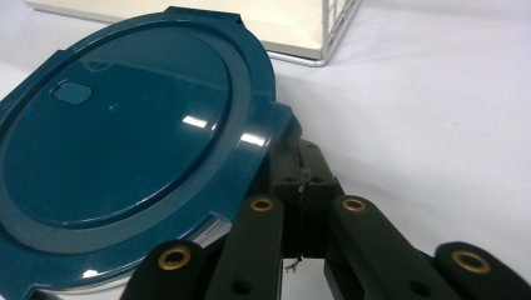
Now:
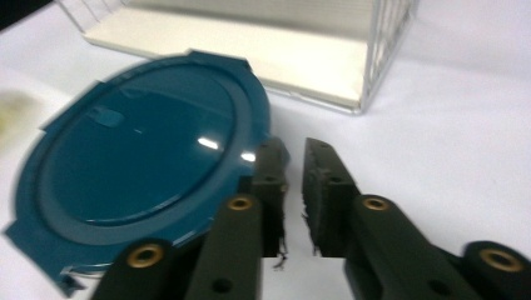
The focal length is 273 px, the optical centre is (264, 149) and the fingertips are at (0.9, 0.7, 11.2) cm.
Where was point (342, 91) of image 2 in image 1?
[303, 41]
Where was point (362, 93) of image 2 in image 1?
[323, 41]
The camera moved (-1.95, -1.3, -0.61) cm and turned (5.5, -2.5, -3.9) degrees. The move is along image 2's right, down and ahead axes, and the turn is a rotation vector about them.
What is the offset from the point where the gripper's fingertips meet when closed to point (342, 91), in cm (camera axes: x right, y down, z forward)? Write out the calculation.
Match in image 1: (303, 41)
Lens distortion: small
With the camera's turn undone = (303, 41) rotated by (-5.5, 2.5, 3.9) degrees = (320, 73)
Shift in x = 320 − 342 = -22 px
Pixels from centre = 320 − 264 = 56 px
Depth = (focal length × move right − pixels from centre × move ahead) ÷ shift = (273 × (-1.95) − 56 × (-0.61)) ÷ (-22) = (-532.35 − (-34.16)) ÷ (-22) = -498.19 ÷ (-22) = 22.6 cm
Right of the camera = (x − centre x) × depth ÷ focal length = (342 − 264) × 22.6 ÷ 273 = 6.5 cm
Down from the camera = (y − centre y) × depth ÷ focal length = (91 − 149) × 22.6 ÷ 273 = -4.8 cm
From the fingertips = (right, down, depth) − fingertips = (6.5, -4.8, 22.6) − (0.9, 0.7, 11.2) = (5.6, -5.5, 11.4) cm
Would closing now pinch that exact spot? no
